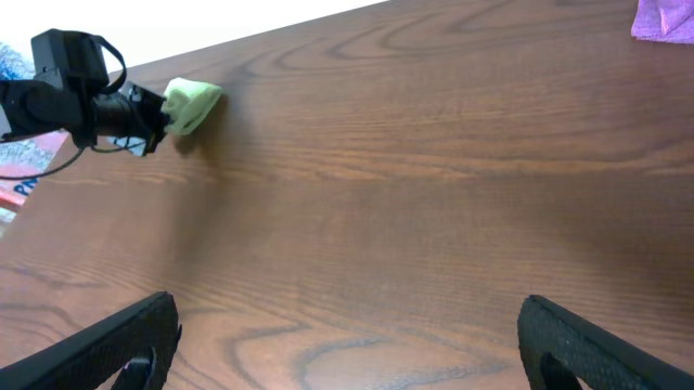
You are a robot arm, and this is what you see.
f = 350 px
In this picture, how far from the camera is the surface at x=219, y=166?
Approximately 55.9 cm.

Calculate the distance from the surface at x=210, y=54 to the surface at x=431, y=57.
Approximately 50.1 cm.

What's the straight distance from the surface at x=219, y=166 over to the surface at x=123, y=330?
Approximately 51.4 cm.

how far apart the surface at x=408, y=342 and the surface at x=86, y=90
Approximately 47.2 cm.

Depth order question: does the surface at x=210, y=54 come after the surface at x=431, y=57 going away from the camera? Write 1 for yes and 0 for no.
1

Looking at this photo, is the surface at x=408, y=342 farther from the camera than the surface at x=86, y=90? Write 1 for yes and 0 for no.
0

